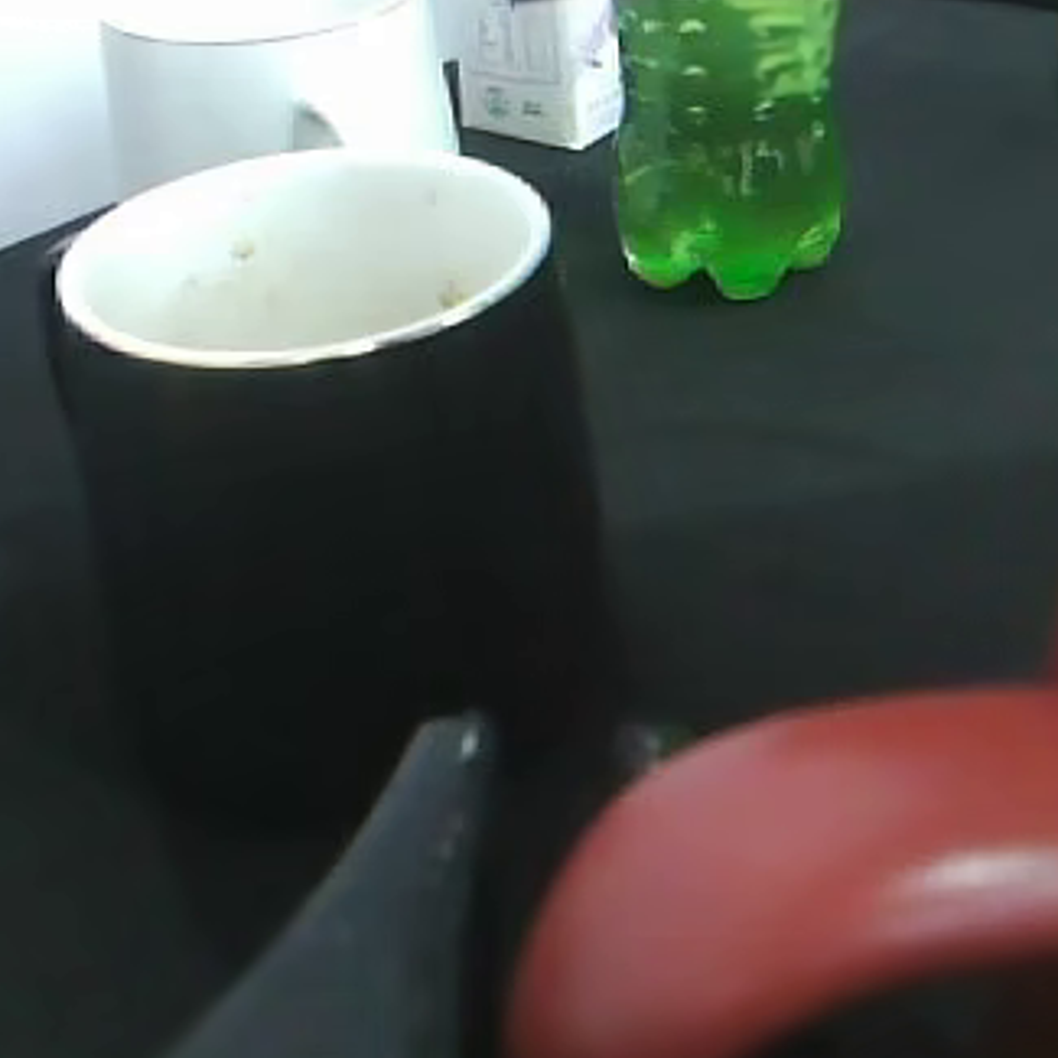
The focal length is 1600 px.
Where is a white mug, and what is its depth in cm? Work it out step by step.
Position in the image: (242, 53)
Edges: (109, 80), (435, 37)
Size in pixels = sqrt((435 - 109)^2 + (80 - 37)^2) = 329 px
Actual size ≈ 7.8 cm
Depth = focal length * actual size / size in pixels = 1600 * 7.8 / 329 = 37.9 cm
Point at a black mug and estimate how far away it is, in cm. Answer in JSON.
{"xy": [314, 362], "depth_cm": 22.3}
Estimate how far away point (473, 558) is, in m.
0.243
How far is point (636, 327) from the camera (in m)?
0.399
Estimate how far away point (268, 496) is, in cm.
23.1
